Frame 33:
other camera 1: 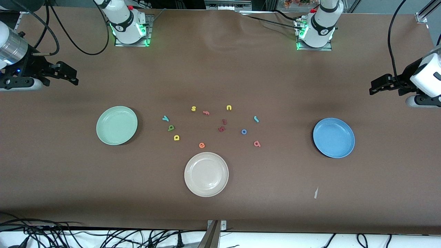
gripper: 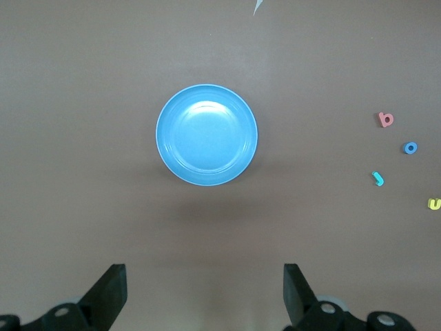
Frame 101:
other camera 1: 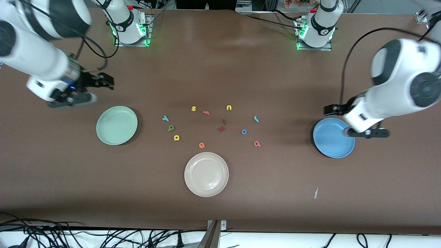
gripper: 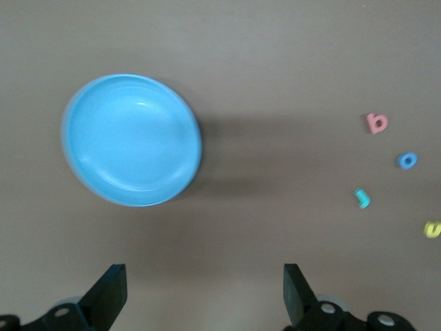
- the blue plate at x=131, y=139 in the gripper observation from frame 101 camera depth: 41 cm
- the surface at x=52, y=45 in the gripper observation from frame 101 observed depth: 37 cm
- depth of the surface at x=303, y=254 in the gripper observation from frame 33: 60 cm
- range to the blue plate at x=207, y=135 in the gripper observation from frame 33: 54 cm
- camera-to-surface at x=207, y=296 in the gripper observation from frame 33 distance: 62 cm
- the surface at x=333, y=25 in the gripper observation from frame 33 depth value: 51 cm
